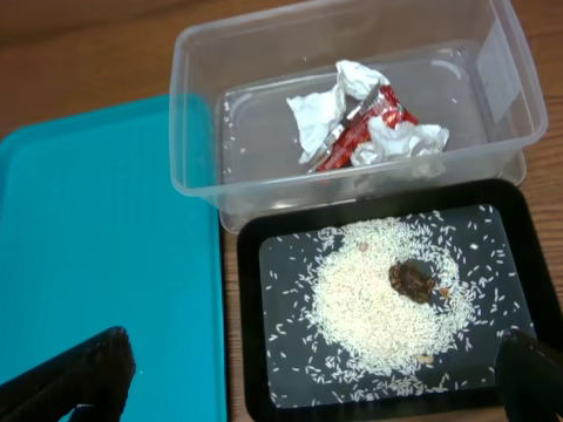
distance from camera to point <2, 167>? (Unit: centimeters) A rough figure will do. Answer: The camera is 52 centimeters from point <2, 167>.
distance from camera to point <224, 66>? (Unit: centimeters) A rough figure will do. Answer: The camera is 43 centimeters from point <224, 66>.
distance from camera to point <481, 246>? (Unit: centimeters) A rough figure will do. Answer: The camera is 35 centimeters from point <481, 246>.
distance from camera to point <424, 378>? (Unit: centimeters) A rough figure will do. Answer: The camera is 33 centimeters from point <424, 378>.
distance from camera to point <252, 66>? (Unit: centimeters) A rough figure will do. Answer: The camera is 44 centimeters from point <252, 66>.
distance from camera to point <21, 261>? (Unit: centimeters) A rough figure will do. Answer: The camera is 47 centimeters from point <21, 261>.
